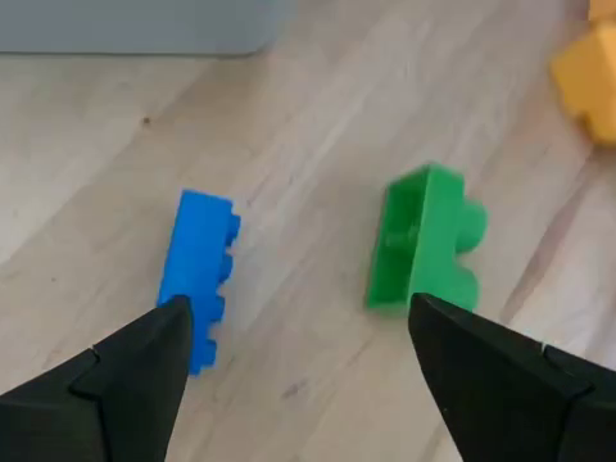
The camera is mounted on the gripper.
Q: Which half, top or bottom, does the blue brick @ column 207, row 223 occupy after the frame is given a three-quarter turn clockwise?
A: bottom
Q: If the image were flipped vertically, which would be further left, the blue brick @ column 207, row 223 or the yellow brick @ column 608, row 76?
A: the blue brick
Q: To nest the yellow brick @ column 608, row 76 onto the green brick @ column 434, row 222, which horizontal direction must the yellow brick @ column 608, row 76 move as the camera sees it: right or left?
A: left
